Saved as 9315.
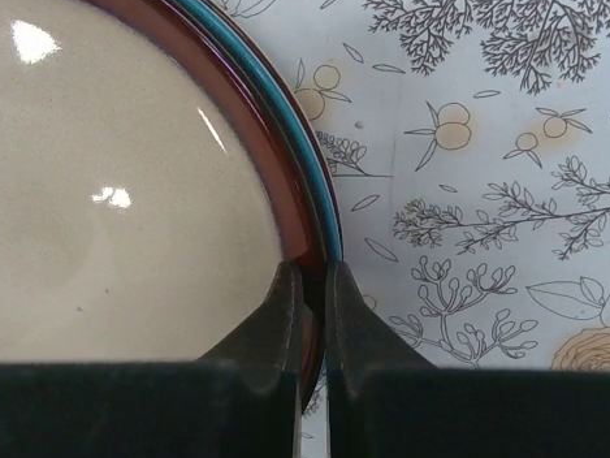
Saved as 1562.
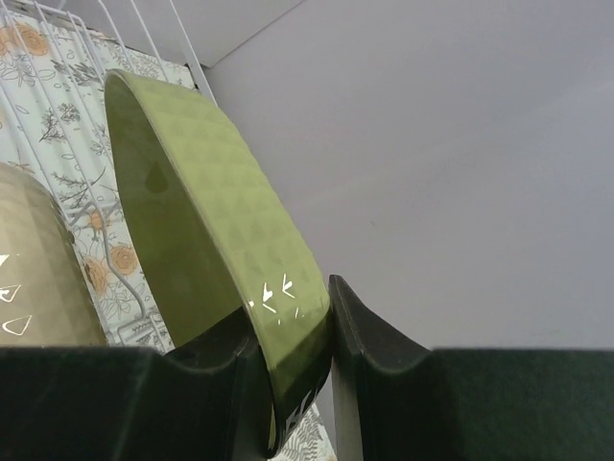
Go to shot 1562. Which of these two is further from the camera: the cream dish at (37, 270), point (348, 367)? cream dish at (37, 270)
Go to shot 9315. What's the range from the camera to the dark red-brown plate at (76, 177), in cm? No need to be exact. 16
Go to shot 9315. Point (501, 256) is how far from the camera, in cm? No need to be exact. 17
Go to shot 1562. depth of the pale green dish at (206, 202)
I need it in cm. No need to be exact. 10
